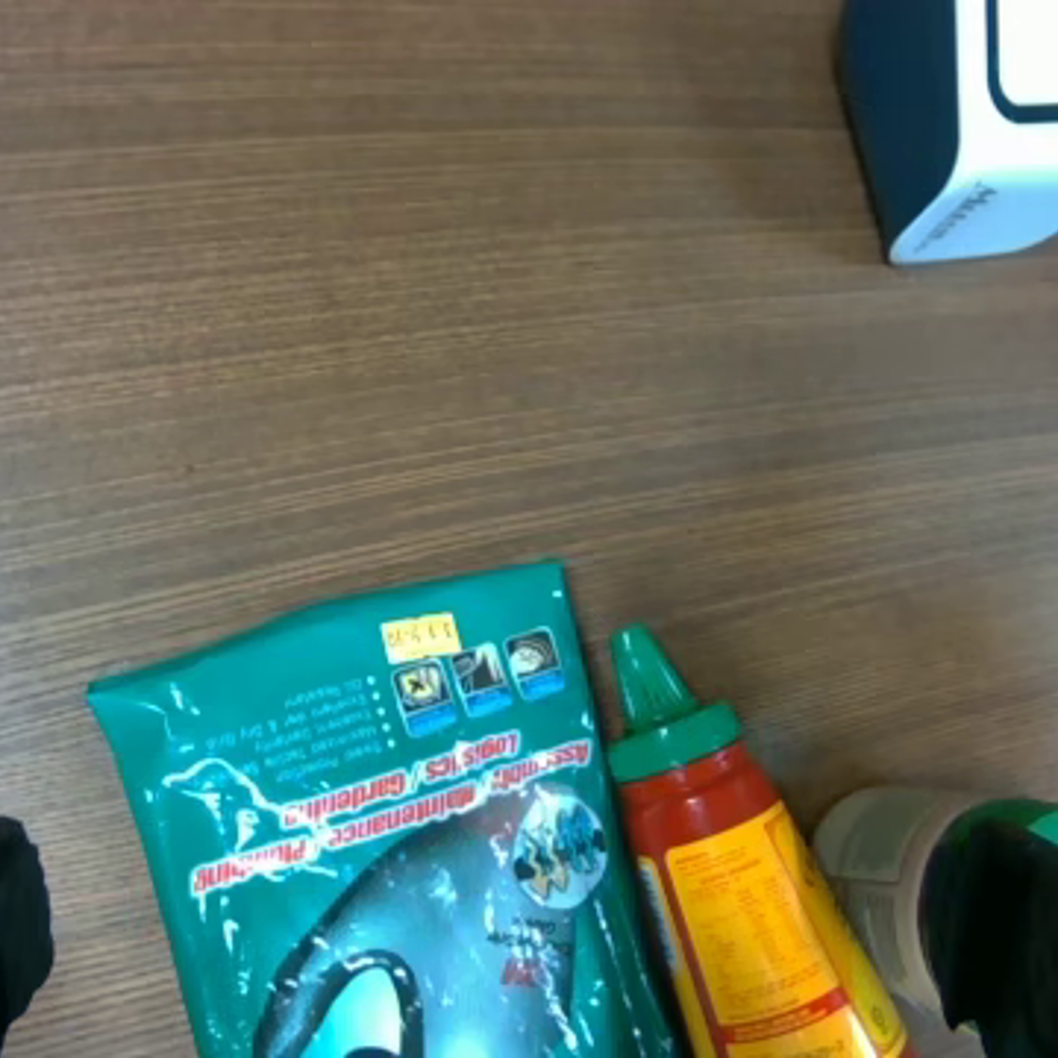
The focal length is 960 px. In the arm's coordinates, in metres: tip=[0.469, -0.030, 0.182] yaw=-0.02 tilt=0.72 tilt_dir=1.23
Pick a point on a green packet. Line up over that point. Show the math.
Green packet: pixel (360, 750)
Spot straight below the gripper: (326, 786)
Gap right in the image ≈ 0.009 m
Gap up in the image ≈ 0.009 m
Image right, in the arm's axes = (cos(yaw), sin(yaw)) = (cos(-0.02), sin(-0.02)) = (1.000, -0.020)
Image up, in the arm's axes = (-sin(yaw), cos(yaw)) = (0.020, 1.000)
Move = gap right × image right + gap up × image up = 0.009 × (1.000, -0.020) + 0.009 × (0.020, 1.000) = (0.009, 0.009) m
Goal = tip + move = (0.469, -0.030) + (0.009, 0.009) = (0.478, -0.021) m
Distance to move = √(0.009² + 0.009²) = 0.013 m
Lined up already (within 0.02 m)? 0.013 < 0.02, so yes
